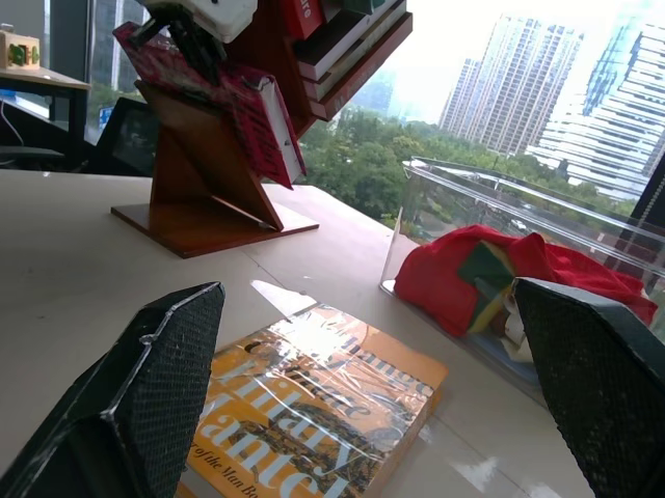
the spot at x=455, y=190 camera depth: 42.0 centimeters
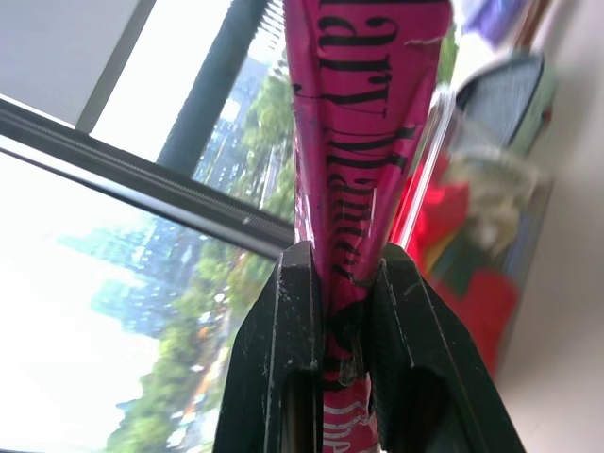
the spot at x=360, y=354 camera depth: 7.5 centimeters
